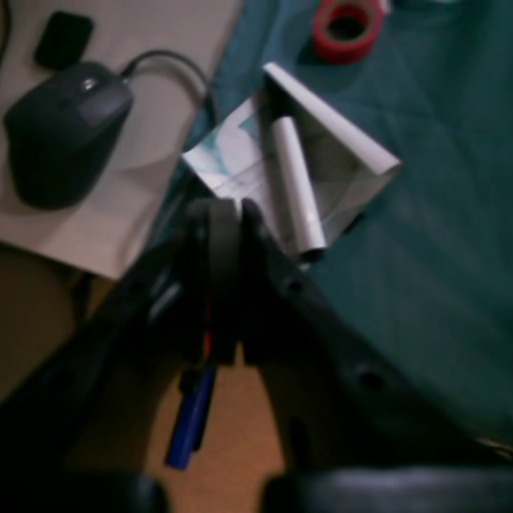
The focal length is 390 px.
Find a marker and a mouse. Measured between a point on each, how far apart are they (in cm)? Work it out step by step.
Marker: at (293, 168), depth ≈ 26.1 cm
Mouse: at (65, 118), depth ≈ 26.8 cm
Offset in the image plane ≈ 16.1 cm
Depth offset = 26.8 − 26.1 = 0.7 cm
Straight-line distance = √(offset in the image plane² + depth offset²) = √(16.1² + 0.7²) = 16.1 cm
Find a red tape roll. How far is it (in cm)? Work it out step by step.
Pixel: (350, 27)
Edges: (313, 32), (379, 32)
Size in pixels = 379 − 313 = 66 px
Real size ≈ 4.6 cm
Distance from the camera = focal length × real size ÷ size in pixels = 390 × 4.6 ÷ 66 = 27.2 cm
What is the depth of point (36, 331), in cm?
61.4
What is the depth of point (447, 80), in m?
0.27
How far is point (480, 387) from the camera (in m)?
0.23
